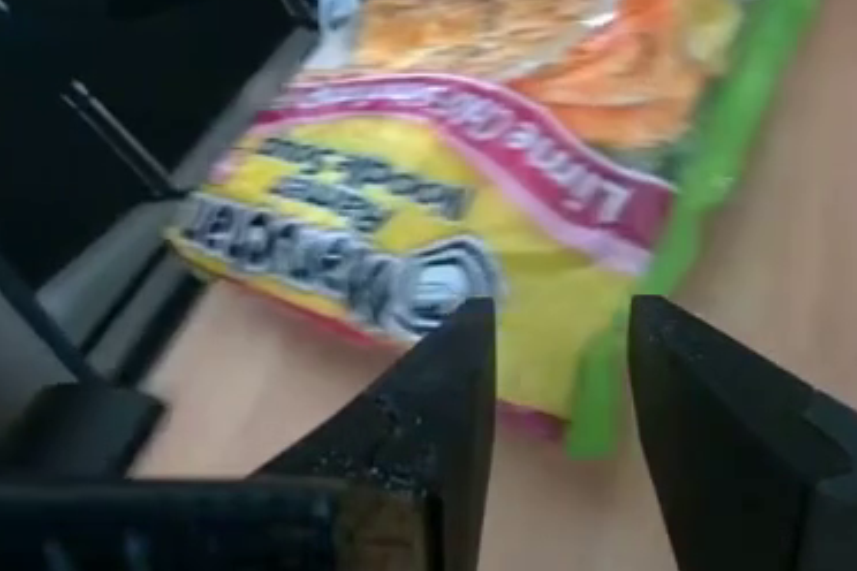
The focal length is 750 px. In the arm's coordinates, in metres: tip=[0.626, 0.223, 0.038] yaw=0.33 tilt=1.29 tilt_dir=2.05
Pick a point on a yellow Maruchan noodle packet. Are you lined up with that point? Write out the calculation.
Yellow Maruchan noodle packet: pixel (454, 169)
Where the gripper would land if it went straight down: (589, 370)
Offset right in the image ≈ -0.017 m
Offset up in the image ≈ 0.046 m
Image right, in the arm's axes = (cos(yaw), sin(yaw)) = (cos(0.33), sin(0.33)) = (0.946, 0.324)
Image up, in the arm's axes = (-sin(yaw), cos(yaw)) = (-0.324, 0.946)
Move = offset right × image right + offset up × image up = -0.017 × (0.946, 0.324) + 0.046 × (-0.324, 0.946) = (-0.031, 0.038) m
Target = tip + move = (0.626, 0.223) + (-0.031, 0.038) = (0.595, 0.261) m
Length of the move = √((-0.031)² + 0.038²) = 0.049 m
Lined up (within 0.02 m)? 0.049 ≥ 0.02, so no
